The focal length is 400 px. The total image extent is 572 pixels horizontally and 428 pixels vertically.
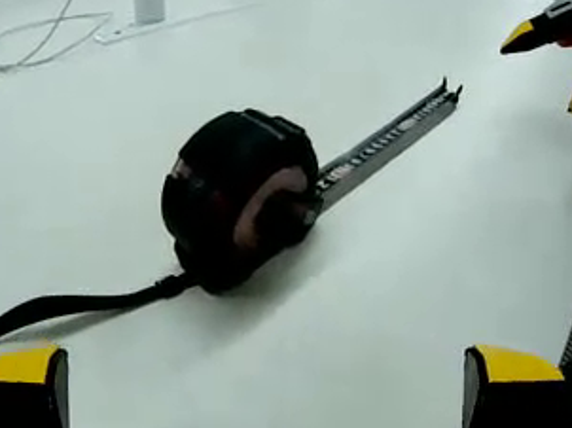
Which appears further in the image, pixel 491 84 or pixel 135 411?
pixel 491 84

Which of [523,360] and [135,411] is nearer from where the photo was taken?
[523,360]

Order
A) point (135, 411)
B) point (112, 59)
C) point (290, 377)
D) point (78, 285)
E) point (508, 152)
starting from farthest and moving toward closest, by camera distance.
1. point (112, 59)
2. point (508, 152)
3. point (78, 285)
4. point (290, 377)
5. point (135, 411)

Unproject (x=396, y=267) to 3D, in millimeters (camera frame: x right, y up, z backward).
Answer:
(68, -34, -241)

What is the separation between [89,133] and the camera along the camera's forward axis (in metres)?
0.32

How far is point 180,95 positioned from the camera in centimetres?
37.4

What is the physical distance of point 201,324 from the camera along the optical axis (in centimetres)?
20.4

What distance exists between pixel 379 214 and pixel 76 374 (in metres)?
0.21

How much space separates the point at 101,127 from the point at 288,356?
0.26 m

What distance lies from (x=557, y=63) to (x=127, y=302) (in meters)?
0.79

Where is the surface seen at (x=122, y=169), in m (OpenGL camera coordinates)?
(-0.125, 0.032, -0.288)

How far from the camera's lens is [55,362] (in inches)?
3.50

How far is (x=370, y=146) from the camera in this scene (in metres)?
0.31

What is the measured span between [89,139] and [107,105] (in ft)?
0.19

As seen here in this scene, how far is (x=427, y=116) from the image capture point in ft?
1.17

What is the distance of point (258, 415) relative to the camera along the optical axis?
0.17 m

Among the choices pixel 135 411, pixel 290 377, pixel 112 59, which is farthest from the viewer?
pixel 112 59

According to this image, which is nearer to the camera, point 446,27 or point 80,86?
point 80,86

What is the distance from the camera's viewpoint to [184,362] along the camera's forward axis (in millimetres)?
187

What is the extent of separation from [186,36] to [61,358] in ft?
1.61

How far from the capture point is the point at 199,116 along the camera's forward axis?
34.8 cm

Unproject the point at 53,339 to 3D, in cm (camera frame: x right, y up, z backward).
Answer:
(-12.2, -7.1, -18.2)

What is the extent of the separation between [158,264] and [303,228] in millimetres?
90
